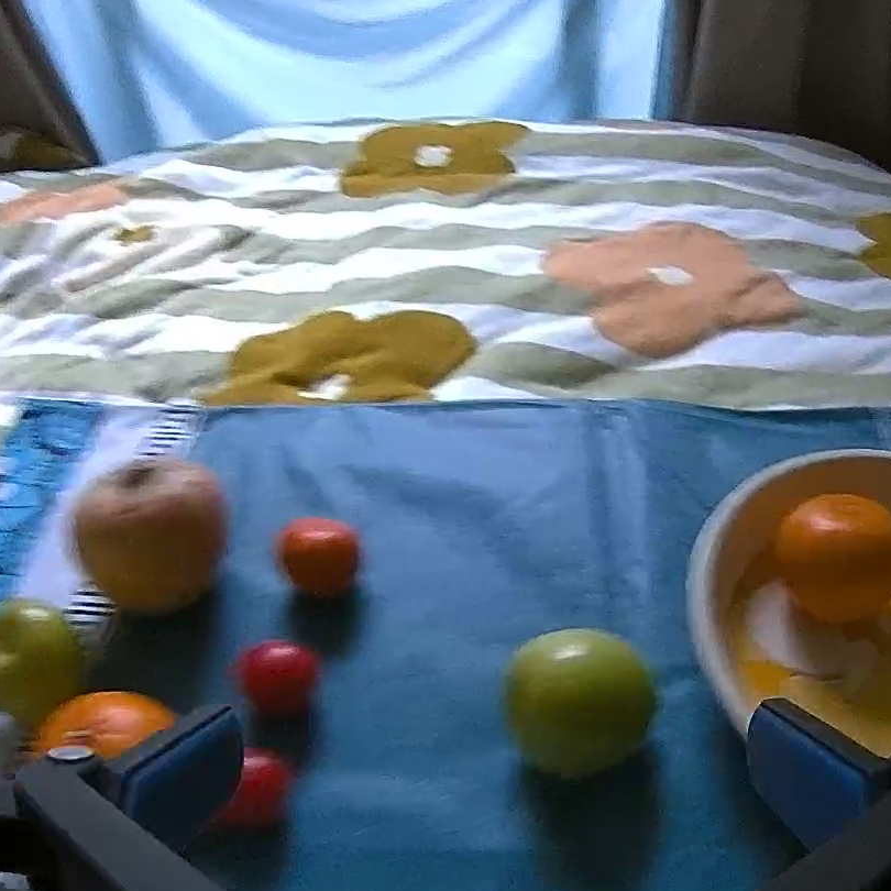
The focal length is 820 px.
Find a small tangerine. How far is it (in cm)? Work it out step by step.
Pixel: (317, 552)
Opposite edges: (275, 559), (361, 559)
Size in the image = 361 − 275 = 86 px
Actual size ≈ 3.7 cm
Depth = focal length × actual size / size in the image = 820 × 3.7 / 86 = 35.3 cm
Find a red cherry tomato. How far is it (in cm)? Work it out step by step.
Pixel: (276, 675)
Opposite edges: (274, 718), (279, 640)
Size in the image = √((279 − 274)² + (718 − 640)²) = 78 px
Actual size ≈ 3.0 cm
Depth = focal length × actual size / size in the image = 820 × 3.0 / 78 = 31.5 cm
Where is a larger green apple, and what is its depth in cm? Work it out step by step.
Pixel: (581, 699)
Opposite edges: (505, 721), (653, 682)
Size in the image = √((653 − 505)² + (721 − 682)²) = 153 px
Actual size ≈ 5.3 cm
Depth = focal length × actual size / size in the image = 820 × 5.3 / 153 = 28.4 cm
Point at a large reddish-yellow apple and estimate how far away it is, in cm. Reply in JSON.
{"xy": [153, 543], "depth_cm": 31.6}
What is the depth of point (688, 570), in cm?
36.0
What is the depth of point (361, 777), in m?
0.295
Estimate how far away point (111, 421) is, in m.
0.449
